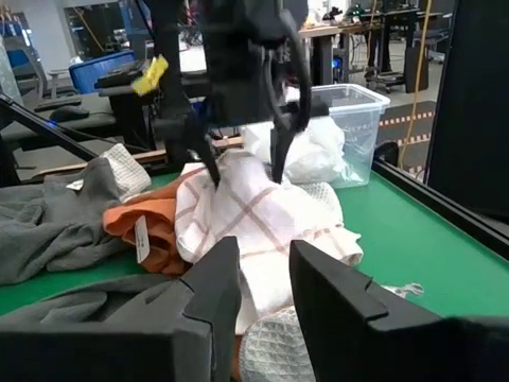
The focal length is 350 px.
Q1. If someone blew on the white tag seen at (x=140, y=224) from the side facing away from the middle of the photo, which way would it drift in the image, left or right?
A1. right

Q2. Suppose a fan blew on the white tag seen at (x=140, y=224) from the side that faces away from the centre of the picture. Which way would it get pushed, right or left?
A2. right

